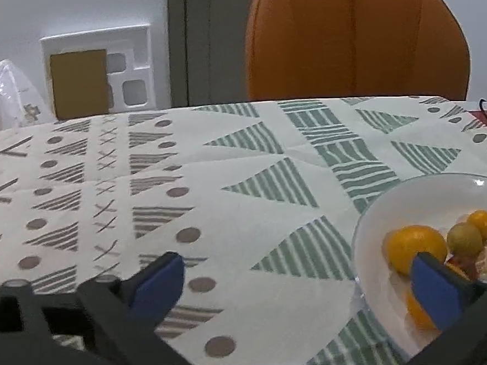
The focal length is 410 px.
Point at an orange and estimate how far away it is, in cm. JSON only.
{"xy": [403, 244], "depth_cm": 26.2}
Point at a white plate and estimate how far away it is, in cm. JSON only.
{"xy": [434, 201], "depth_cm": 31.4}
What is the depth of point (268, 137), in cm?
42.5
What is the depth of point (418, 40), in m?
0.796
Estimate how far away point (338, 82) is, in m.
0.775
